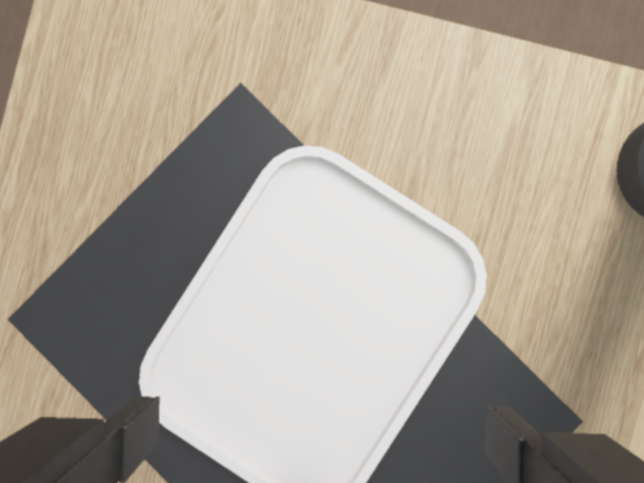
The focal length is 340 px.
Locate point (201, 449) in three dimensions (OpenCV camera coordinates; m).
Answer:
(-0.094, 0.164, 0.268)

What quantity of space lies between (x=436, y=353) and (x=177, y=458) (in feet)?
0.75

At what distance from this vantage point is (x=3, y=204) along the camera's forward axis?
28.9 cm

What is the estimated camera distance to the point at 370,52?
0.28 metres

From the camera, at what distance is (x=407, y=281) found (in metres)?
0.27

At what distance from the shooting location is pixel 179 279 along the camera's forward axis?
28.1 centimetres

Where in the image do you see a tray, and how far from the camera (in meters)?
[313, 329], 0.274 meters

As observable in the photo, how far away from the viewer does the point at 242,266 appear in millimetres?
276

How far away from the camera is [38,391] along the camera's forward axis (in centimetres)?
28.6

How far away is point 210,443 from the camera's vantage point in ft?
0.89

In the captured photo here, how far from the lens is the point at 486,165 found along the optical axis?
27.6 cm

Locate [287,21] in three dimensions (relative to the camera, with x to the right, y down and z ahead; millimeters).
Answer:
(-28, -181, 283)
